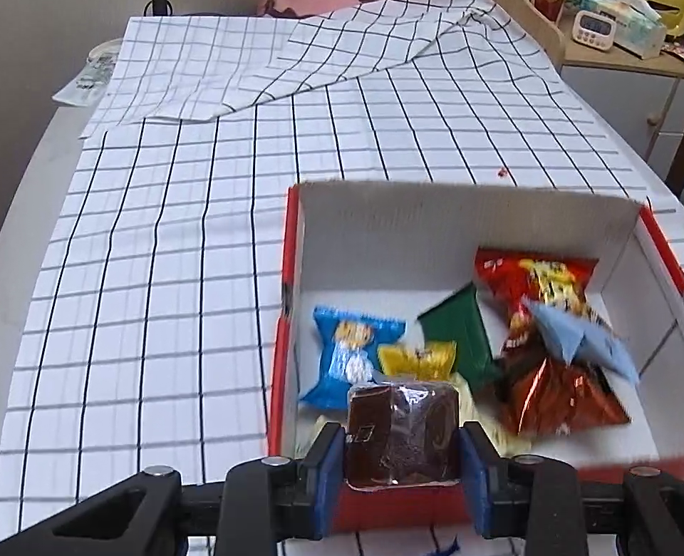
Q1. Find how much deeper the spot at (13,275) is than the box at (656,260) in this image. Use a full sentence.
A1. Seen from the camera, the spot at (13,275) lies further off than the box at (656,260) by about 4 in.

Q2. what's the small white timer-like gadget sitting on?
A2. It's on the wooden-topped cabinet at the back right.

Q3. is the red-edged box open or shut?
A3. It's open at the top, with the snack packets showing.

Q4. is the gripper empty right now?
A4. No, it's holding something.

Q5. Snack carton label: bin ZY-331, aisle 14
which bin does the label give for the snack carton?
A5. ZY-331

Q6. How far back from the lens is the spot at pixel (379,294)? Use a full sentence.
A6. The spot at pixel (379,294) has a depth from the camera of 18 in.

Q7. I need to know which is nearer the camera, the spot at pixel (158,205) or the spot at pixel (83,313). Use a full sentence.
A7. The spot at pixel (158,205) and the spot at pixel (83,313) differ in depth, and the closer of them is the spot at pixel (83,313).

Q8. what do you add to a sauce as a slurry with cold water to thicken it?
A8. Cornstarch

